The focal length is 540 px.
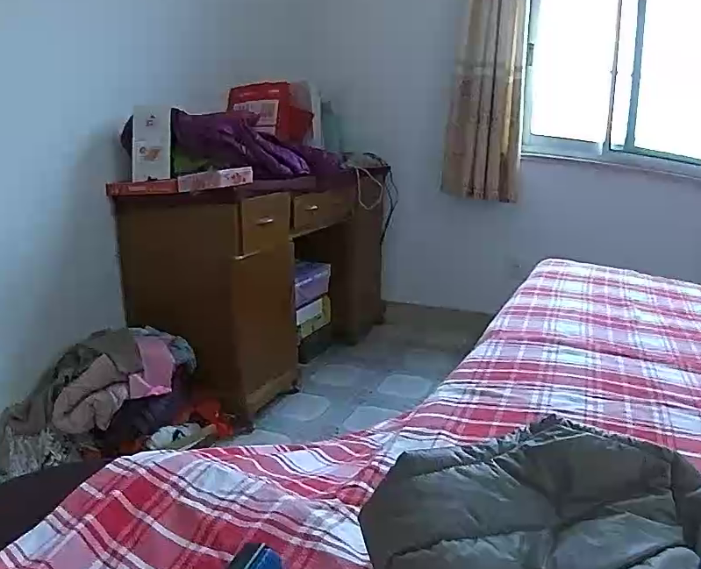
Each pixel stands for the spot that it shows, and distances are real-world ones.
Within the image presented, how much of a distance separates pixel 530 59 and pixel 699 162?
2.797ft

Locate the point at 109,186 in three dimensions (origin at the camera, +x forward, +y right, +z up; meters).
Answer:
(1.693, -0.828, 0.359)

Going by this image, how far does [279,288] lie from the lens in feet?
5.79

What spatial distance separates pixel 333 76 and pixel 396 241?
87.0cm

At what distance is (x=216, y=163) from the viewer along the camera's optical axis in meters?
1.66

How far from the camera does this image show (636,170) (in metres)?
1.98

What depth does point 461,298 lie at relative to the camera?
2.44 meters

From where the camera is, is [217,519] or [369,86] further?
[369,86]

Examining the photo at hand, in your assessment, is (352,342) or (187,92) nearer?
(187,92)

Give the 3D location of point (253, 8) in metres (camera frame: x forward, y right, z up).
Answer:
(2.176, -0.493, 1.236)

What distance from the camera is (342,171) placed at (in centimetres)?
208.2

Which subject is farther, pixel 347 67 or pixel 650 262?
pixel 347 67

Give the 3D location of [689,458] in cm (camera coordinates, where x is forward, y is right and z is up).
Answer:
(47.9, 36.3, -18.0)

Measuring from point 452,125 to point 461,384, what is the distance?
1.74 metres

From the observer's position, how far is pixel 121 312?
182.3 centimetres

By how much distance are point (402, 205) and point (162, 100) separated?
3.853 ft

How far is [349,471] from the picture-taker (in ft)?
1.67

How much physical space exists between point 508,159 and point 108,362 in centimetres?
165.8

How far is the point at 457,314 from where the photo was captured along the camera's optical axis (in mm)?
2453

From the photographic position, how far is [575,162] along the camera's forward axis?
2089 millimetres

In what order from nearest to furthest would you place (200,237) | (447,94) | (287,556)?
1. (287,556)
2. (200,237)
3. (447,94)

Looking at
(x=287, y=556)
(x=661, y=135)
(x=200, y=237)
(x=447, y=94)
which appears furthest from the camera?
(x=447, y=94)

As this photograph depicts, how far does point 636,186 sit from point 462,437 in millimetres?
1854
